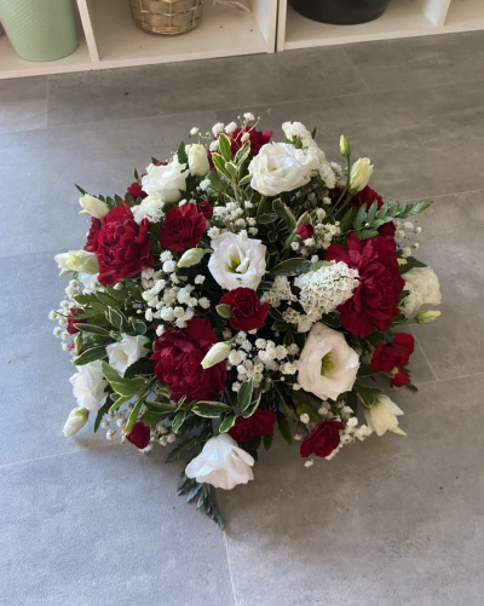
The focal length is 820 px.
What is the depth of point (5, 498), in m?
0.831
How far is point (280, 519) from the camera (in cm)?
81.5
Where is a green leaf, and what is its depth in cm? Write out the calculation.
Pixel: (291, 267)
Edge pixels: (271, 271), (310, 263)
Apparent span = sqrt((310 - 271)^2 + (271 - 263)^2) = 40 px
Physical span ≈ 3.5 cm
Depth = focal length * physical span / apparent span = 820 * 3.5 / 40 = 71.8 cm
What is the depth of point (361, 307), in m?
0.702
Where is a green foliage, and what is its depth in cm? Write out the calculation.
Pixel: (202, 497)
Edge pixels: (180, 474), (223, 529)
Apparent span = sqrt((223 - 180)^2 + (529 - 474)^2) = 70 px
Physical span ≈ 6.8 cm
Depth = focal length * physical span / apparent span = 820 * 6.8 / 70 = 79.7 cm
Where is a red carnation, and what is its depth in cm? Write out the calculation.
Pixel: (370, 283)
Edge pixels: (367, 240), (372, 332)
Apparent span = sqrt((372 - 367)^2 + (332 - 240)^2) = 92 px
Physical span ≈ 7.8 cm
Depth = focal length * physical span / apparent span = 820 * 7.8 / 92 = 69.5 cm
